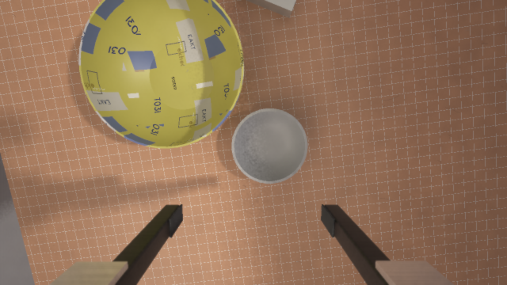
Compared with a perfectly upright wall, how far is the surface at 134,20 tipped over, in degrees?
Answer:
Approx. 33 deg
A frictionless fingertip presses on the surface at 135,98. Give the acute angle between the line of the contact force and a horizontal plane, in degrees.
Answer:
Approx. 48 deg
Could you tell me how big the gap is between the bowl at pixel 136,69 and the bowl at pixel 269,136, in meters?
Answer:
Approx. 0.019 meters
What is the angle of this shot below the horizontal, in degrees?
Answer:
Approx. 83 deg
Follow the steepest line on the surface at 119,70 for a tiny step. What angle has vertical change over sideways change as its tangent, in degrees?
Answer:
Approx. 51 deg
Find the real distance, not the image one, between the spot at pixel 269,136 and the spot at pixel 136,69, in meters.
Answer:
Approx. 0.179 meters
